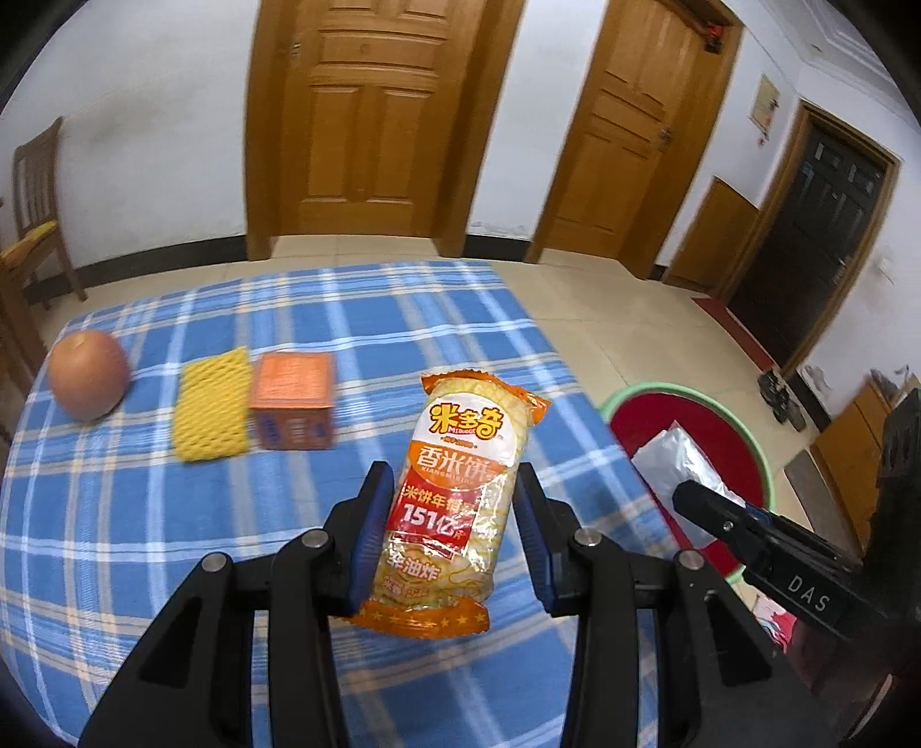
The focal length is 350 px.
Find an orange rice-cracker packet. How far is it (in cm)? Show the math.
Location: (458, 495)
Opposite edges: (398, 492), (506, 523)
Span in pixels = sqrt((506 - 398)**2 + (523 - 492)**2) = 112 px
Actual span ~ 3.6 cm
Distance = focal length * actual span / span in pixels = 350 * 3.6 / 112 = 11.2 cm
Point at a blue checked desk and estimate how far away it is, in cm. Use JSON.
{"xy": [173, 547], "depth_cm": 13.8}
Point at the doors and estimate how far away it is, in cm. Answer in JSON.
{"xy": [369, 121], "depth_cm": 120.2}
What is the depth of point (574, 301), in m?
1.582
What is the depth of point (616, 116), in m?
1.363
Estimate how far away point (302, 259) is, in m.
1.377
